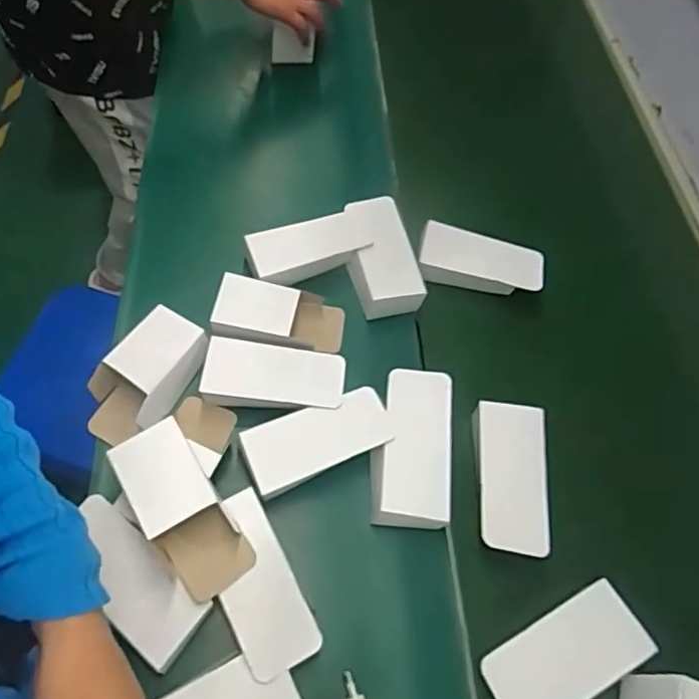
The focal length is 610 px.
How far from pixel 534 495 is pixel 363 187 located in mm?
496

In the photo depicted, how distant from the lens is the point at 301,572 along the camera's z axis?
23.41 inches

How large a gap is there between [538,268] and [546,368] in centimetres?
13.3

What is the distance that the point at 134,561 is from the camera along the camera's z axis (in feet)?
1.728

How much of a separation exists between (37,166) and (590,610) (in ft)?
6.467

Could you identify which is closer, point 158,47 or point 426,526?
point 426,526

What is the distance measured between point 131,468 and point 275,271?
0.891 feet

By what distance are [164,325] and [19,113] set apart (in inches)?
64.02

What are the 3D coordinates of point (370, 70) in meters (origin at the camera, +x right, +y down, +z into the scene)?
(0.032, -0.435, 0.912)

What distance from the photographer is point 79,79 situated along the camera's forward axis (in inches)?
34.67

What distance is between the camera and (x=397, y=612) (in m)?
0.579

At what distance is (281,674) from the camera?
0.507 meters

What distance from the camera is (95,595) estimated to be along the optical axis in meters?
0.363

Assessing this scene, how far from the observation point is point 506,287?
73.8 centimetres

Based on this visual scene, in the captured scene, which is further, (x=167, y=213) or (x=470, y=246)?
(x=167, y=213)

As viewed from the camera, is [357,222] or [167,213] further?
[167,213]

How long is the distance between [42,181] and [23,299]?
409 mm

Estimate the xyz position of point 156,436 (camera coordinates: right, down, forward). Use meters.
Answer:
(-0.171, 0.075, 0.531)

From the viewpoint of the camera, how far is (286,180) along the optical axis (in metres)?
0.917

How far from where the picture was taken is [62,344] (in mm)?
989

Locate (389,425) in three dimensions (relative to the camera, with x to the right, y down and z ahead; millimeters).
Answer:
(37, 72, 609)

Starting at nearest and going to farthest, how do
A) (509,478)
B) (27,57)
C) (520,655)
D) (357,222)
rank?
(520,655), (509,478), (357,222), (27,57)

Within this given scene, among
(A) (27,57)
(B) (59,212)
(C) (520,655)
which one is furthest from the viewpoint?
(B) (59,212)
